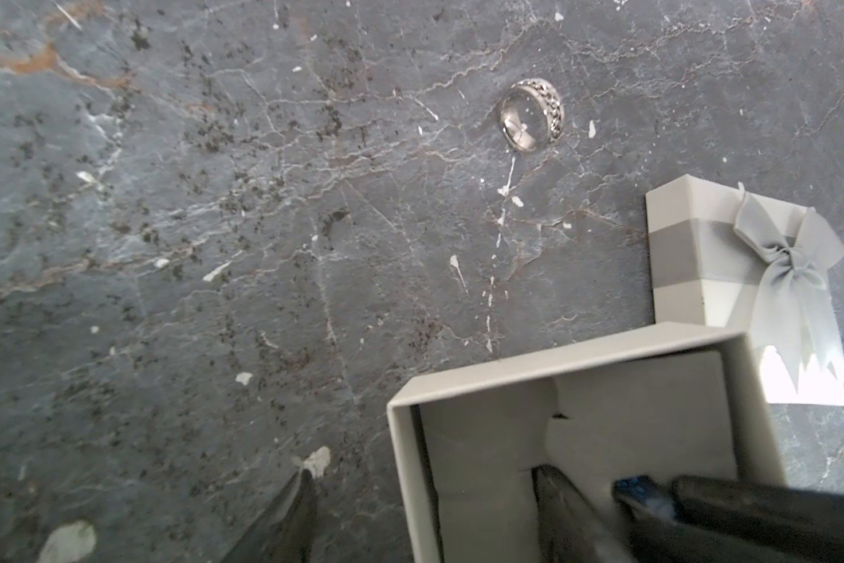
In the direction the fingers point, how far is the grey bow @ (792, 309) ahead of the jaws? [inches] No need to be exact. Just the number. 2
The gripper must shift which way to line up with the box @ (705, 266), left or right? right
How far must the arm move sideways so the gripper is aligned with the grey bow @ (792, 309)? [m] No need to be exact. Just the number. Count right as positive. +0.13
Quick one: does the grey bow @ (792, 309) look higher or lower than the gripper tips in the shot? higher
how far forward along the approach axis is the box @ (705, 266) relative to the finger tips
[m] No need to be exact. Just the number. 0.05
